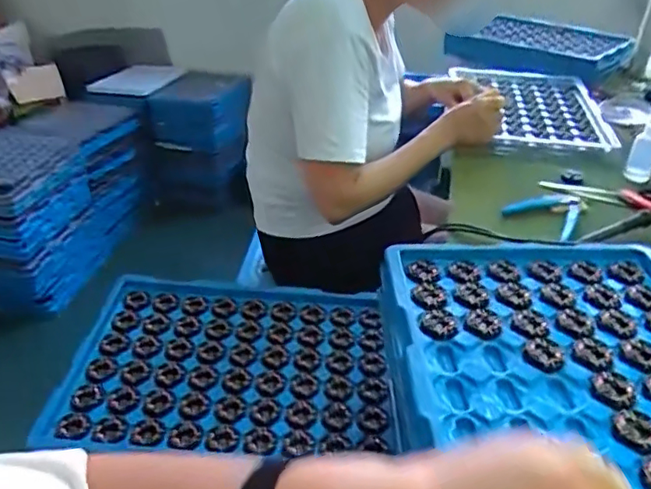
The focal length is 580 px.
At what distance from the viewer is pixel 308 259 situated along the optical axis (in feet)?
3.846

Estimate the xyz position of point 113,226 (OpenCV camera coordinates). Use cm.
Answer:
(-76.9, -6.6, 208.8)

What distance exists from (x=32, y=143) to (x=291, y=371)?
151.8cm

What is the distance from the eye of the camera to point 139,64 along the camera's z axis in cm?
261.6

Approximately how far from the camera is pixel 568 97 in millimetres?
1114

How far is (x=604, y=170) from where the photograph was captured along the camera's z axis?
933mm

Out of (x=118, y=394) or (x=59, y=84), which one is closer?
(x=118, y=394)

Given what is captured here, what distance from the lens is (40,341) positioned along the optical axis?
5.345 ft

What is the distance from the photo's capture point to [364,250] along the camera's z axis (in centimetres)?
118.6

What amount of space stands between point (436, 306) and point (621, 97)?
0.869 metres

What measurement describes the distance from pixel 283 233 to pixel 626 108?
0.693 m

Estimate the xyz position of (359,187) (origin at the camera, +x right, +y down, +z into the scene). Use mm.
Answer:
(53, -89, 894)

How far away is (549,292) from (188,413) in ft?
1.259

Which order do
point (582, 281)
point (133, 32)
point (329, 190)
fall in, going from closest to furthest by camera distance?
1. point (582, 281)
2. point (329, 190)
3. point (133, 32)

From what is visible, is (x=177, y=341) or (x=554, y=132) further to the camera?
(x=554, y=132)

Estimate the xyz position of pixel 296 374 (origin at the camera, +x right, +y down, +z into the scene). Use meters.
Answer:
(-0.033, 0.149, 0.656)

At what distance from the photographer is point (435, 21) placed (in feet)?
3.667

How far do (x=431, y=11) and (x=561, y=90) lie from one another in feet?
1.044

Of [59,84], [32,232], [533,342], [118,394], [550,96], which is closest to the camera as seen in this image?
[533,342]

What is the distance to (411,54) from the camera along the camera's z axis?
3.764 ft

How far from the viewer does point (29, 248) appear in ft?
5.532

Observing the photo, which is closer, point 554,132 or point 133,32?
point 554,132

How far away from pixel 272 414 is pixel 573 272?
1.105 feet
